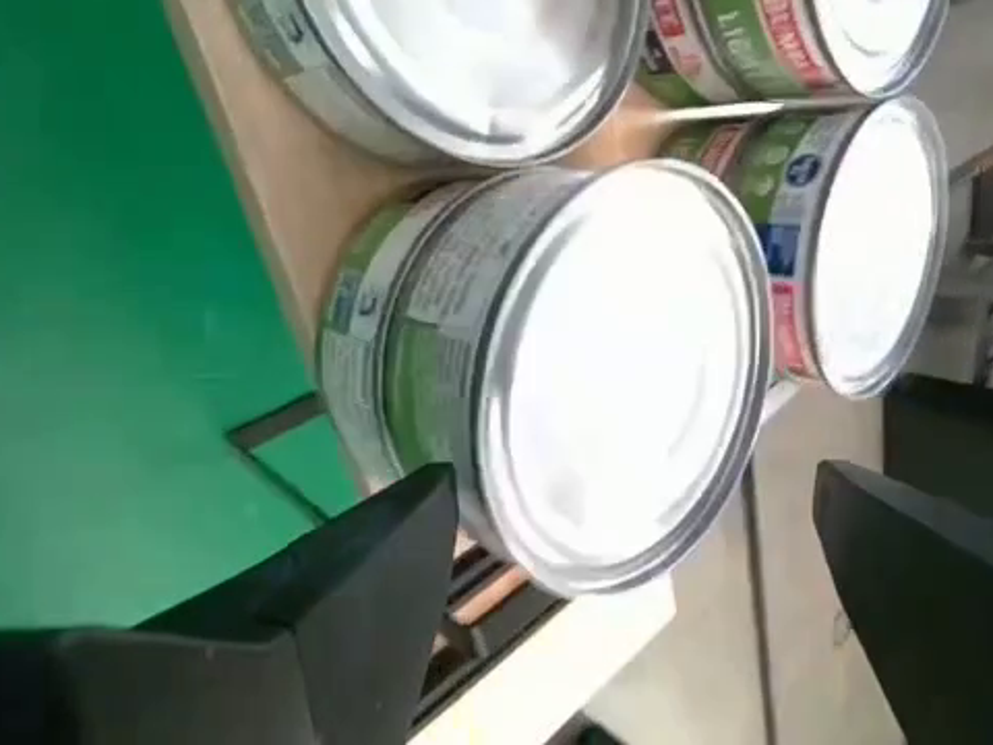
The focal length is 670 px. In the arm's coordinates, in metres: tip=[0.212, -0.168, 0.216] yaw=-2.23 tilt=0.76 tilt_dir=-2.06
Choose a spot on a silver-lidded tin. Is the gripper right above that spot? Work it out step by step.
Silver-lidded tin: pixel (569, 363)
Going straight down, the gripper lands at: (540, 445)
Error right in the picture ≈ 0.007 m
Error up in the picture ≈ 0.014 m
Picture right, in the arm's axes = (cos(yaw), sin(yaw)) = (cos(-2.23), sin(-2.23)) = (-0.612, -0.790)
Picture up, in the arm's axes = (-sin(yaw), cos(yaw)) = (0.790, -0.612)
Move = error right × picture right + error up × picture up = 0.007 × (-0.612, -0.790) + 0.014 × (0.790, -0.612) = (0.007, -0.014) m
New position = tip + move = (0.212, -0.168) + (0.007, -0.014) = (0.219, -0.182) m
Length of the move = √(0.007² + (-0.014)²) = 0.016 m
Lined up (within 0.02 m)? 0.016 < 0.02, so yes
